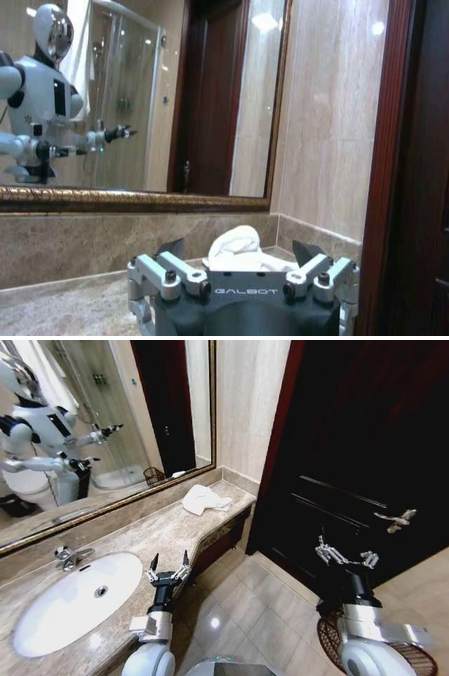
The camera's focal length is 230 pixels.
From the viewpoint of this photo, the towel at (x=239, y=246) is 750 mm away.
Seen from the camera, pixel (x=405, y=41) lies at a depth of 778 mm.
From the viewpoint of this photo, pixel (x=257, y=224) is 982 mm away.
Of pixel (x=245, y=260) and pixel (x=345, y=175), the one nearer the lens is pixel (x=245, y=260).
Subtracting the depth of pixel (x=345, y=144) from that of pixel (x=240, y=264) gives -234 mm.
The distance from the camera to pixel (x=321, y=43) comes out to 1024 mm.
